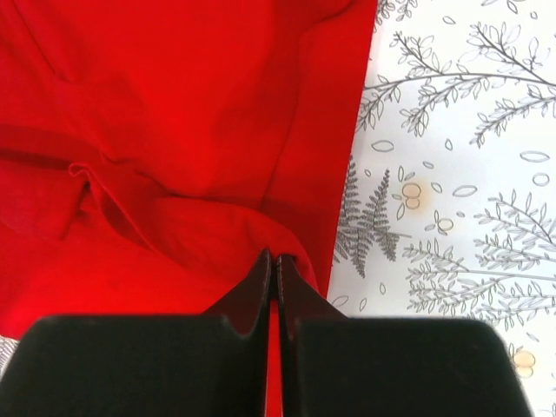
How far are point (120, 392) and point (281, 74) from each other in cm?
16.0

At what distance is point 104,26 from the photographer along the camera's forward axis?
183mm

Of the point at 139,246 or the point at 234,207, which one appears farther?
the point at 139,246

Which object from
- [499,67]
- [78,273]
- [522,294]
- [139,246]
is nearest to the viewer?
[499,67]

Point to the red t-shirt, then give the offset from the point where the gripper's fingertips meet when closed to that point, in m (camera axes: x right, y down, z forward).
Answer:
(174,130), offset (-0.054, -0.063, 0.033)

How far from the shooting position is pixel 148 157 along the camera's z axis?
19.1cm

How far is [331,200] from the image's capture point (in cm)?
17.9

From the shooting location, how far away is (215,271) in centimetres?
19.0

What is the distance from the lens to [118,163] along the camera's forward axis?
7.81 inches

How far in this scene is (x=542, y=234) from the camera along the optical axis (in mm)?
161

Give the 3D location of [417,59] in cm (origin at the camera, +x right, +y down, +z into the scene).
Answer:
(6.4, -7.0, 15.6)

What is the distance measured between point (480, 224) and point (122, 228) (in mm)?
193

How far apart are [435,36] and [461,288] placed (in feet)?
0.410

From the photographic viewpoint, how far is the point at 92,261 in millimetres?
224

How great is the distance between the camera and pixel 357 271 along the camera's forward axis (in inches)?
7.55

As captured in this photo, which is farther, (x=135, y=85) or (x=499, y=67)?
(x=135, y=85)

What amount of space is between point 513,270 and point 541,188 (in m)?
0.042

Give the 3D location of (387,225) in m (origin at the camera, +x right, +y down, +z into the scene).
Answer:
(0.057, 0.007, 0.180)
